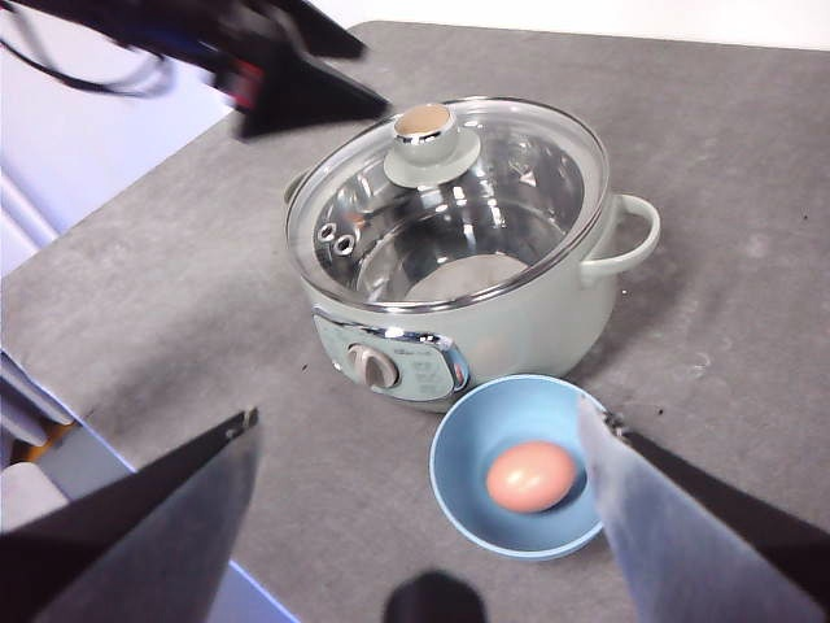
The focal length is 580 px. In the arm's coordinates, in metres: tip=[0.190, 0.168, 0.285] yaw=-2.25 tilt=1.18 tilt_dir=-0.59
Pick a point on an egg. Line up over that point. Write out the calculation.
Egg: pixel (532, 474)
Spot straight below the gripper: below the picture
Offset right in the picture ≈ 0.025 m
Offset up in the picture ≈ 0.114 m
Picture right, in the arm's axes = (cos(yaw), sin(yaw)) = (cos(-2.25), sin(-2.25)) = (-0.628, -0.778)
Picture up, in the arm's axes = (-sin(yaw), cos(yaw)) = (0.778, -0.628)
Move = offset right · picture right + offset up · picture up = 0.025 · (-0.628, -0.778) + 0.114 · (0.778, -0.628) = (0.073, -0.091) m
New position = tip + move = (0.190, 0.168) + (0.073, -0.091) = (0.263, 0.077) m
Length of the move = √(0.073² + (-0.091)²) = 0.117 m
Lined up to begin with (within 0.02 m)? 0.117 ≥ 0.02, so no
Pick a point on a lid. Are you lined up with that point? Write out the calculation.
Lid: pixel (457, 200)
Spot straight below the gripper: below the picture
Offset right in the picture ≈ -0.007 m
Offset up in the picture ≈ 0.345 m
Picture right, in the arm's axes = (cos(yaw), sin(yaw)) = (cos(-2.25), sin(-2.25)) = (-0.628, -0.778)
Picture up, in the arm's axes = (-sin(yaw), cos(yaw)) = (0.778, -0.628)
Move = offset right · picture right + offset up · picture up = -0.007 · (-0.628, -0.778) + 0.345 · (0.778, -0.628) = (0.273, -0.211) m
New position = tip + move = (0.190, 0.168) + (0.273, -0.211) = (0.463, -0.043) m
Length of the move = √(0.273² + (-0.211)²) = 0.345 m
Lined up (within 0.02 m)? 0.345 ≥ 0.02, so no
